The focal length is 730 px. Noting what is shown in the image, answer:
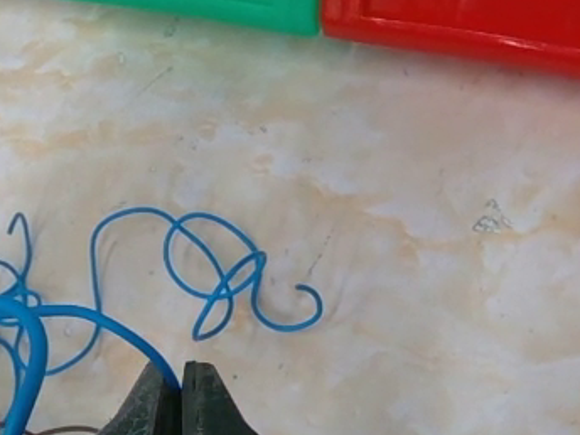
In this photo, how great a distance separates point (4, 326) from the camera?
0.28 metres

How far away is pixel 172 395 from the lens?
4.59 inches

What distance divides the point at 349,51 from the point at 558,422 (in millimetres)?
150

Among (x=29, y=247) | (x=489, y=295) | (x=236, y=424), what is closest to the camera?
(x=236, y=424)

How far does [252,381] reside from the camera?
0.25m

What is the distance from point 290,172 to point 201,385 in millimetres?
159

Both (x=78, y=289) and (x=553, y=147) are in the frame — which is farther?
(x=78, y=289)

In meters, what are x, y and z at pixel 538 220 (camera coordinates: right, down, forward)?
(0.079, 0.001, 0.245)

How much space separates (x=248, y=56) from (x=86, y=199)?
87mm

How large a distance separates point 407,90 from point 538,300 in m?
0.09

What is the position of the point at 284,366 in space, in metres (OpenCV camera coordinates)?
(-0.003, 0.051, 0.248)

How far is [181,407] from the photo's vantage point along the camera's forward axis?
113 mm

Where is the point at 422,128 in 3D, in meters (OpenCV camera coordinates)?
(0.045, -0.031, 0.266)

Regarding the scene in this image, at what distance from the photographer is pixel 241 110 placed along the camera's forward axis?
289 mm

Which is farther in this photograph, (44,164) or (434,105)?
(44,164)

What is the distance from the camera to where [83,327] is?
273 mm

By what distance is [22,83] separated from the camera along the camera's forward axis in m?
0.33

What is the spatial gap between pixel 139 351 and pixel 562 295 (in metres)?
0.14

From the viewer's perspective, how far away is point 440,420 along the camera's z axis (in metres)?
0.23

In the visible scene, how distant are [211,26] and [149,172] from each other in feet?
0.22

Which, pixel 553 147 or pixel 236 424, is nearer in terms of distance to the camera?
pixel 236 424

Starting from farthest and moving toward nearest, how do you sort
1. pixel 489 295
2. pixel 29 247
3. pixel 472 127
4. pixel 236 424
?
pixel 29 247 → pixel 472 127 → pixel 489 295 → pixel 236 424

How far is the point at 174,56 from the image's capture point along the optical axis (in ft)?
1.01
